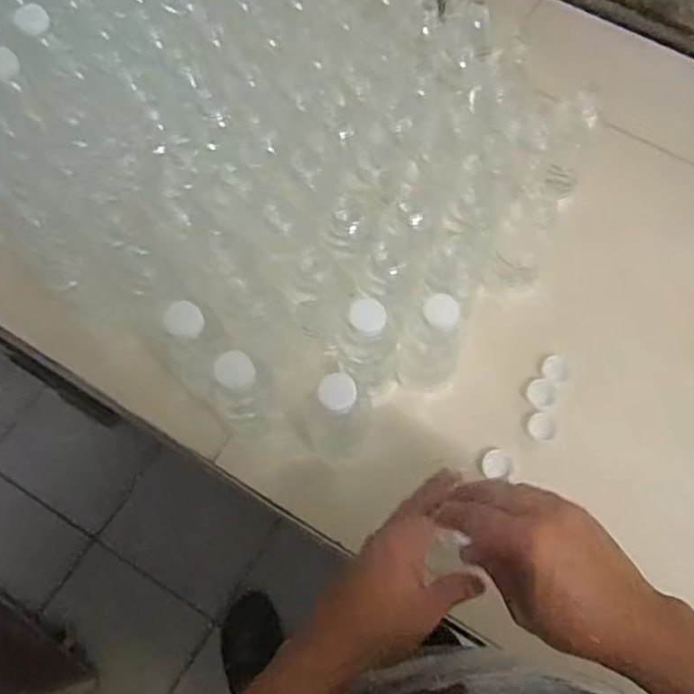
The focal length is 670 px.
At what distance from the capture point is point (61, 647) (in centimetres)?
136.0

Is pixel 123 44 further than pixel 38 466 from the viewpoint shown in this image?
No

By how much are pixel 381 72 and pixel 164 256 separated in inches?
11.31

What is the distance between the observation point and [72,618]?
1.379 m

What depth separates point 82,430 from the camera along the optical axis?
1.654 meters

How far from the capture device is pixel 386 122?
65.7 centimetres

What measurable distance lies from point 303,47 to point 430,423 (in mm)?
420

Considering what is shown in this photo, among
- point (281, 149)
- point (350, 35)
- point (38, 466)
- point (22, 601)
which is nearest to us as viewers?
point (281, 149)

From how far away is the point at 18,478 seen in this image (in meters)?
1.596

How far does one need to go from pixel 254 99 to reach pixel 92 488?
4.017 feet

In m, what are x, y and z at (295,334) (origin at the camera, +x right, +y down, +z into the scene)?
(-0.049, -0.013, 0.657)

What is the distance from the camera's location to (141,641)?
1.387 metres

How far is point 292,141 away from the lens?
0.651 m

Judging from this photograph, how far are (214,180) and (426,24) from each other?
0.298 m

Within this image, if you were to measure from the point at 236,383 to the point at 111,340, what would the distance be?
8.34 inches

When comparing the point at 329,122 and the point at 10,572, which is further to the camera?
the point at 10,572

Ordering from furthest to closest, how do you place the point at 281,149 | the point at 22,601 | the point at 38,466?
the point at 38,466, the point at 22,601, the point at 281,149

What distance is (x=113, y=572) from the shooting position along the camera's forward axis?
4.675 ft

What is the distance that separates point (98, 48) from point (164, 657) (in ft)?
3.797

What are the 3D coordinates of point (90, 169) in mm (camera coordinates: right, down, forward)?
(-241, -168, 642)

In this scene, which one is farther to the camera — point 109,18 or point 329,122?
point 109,18

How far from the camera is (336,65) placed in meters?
0.694

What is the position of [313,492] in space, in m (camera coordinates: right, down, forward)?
(-0.032, 0.143, 0.677)
